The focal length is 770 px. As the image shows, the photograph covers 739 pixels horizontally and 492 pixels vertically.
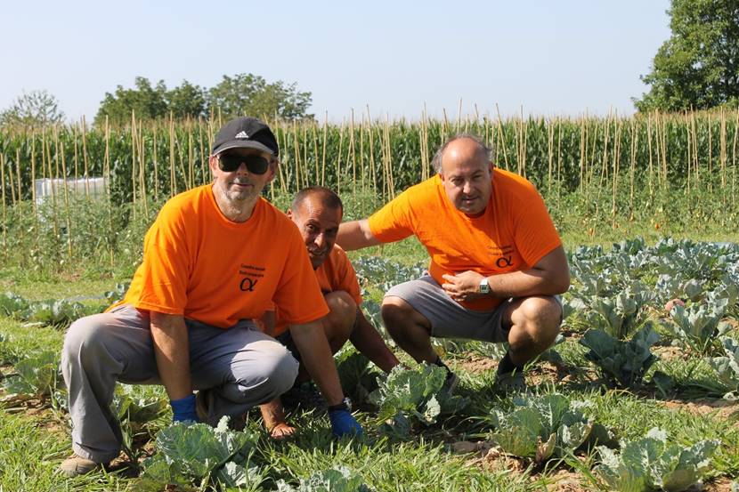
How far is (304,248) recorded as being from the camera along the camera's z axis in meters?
3.61

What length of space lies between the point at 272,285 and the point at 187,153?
46.8 feet

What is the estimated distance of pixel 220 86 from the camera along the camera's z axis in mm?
57750

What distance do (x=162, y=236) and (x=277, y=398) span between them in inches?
38.0

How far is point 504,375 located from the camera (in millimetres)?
4191

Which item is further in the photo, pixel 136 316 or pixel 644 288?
pixel 644 288

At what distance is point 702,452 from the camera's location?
2.70 m

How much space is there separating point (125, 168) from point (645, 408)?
15.1 m

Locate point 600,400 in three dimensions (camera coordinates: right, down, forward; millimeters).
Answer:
(1093, 733, 3650)

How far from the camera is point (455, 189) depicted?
13.1 feet

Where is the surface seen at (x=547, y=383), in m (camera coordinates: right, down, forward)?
(0.90, 0.70, 3.93)

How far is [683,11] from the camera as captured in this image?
148ft

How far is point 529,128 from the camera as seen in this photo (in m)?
18.5

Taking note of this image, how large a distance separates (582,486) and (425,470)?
1.97 feet

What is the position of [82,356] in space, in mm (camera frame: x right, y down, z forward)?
(-1184, 455, 3182)

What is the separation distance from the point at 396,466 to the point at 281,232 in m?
1.17

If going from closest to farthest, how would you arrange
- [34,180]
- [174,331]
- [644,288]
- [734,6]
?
[174,331] < [644,288] < [34,180] < [734,6]

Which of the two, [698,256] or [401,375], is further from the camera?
[698,256]

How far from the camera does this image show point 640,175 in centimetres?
1606

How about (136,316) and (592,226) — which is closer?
(136,316)

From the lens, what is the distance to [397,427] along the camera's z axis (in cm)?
349

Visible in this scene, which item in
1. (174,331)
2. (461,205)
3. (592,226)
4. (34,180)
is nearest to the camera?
(174,331)

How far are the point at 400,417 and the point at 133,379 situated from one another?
1.21 metres
